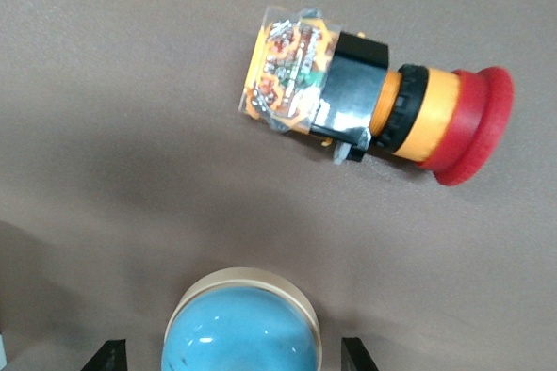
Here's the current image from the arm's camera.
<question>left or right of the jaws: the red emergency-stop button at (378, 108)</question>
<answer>The red emergency-stop button at (378, 108) lies to the gripper's right.</answer>
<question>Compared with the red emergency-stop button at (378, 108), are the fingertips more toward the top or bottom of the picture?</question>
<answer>The fingertips are closer to the bottom edge than the red emergency-stop button at (378, 108).</answer>
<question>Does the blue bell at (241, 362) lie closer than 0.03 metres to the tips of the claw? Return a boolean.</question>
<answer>False</answer>
